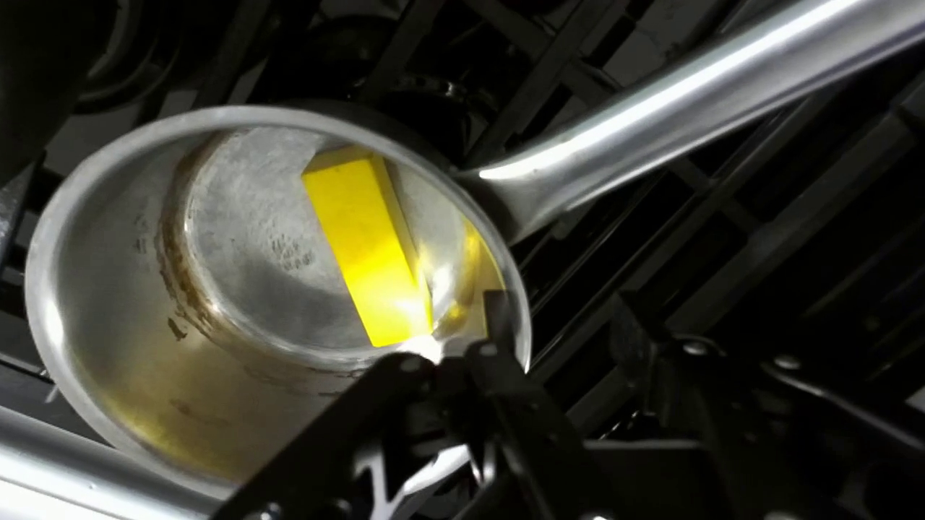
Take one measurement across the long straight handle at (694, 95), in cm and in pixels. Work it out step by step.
Actual size ≈ 2.2 cm
Edge pixels: (678, 63), (715, 138)
Size in pixels = √((715 − 678)² + (138 − 63)²) = 84 px
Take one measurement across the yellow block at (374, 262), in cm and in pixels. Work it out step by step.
Actual size ≈ 8.3 cm
Edge pixels: (337, 149), (401, 341)
Size in pixels = √((401 − 337)² + (341 − 149)²) = 202 px
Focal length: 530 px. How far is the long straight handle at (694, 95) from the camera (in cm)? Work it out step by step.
Distance = focal length × actual size / size in pixels = 530 × 2.2 / 84 = 13.9 cm
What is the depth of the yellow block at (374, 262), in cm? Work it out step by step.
Distance = focal length × actual size / size in pixels = 530 × 8.3 / 202 = 21.8 cm
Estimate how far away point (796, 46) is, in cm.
12.5
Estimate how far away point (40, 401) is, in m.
0.277
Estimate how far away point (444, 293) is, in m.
0.237
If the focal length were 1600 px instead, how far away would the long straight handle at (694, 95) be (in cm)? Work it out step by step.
Distance = focal length × actual size / size in pixels = 1600 × 2.2 / 84 = 41.9 cm
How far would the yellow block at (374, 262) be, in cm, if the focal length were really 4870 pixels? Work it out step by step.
Distance = focal length × actual size / size in pixels = 4870 × 8.3 / 202 = 200.1 cm
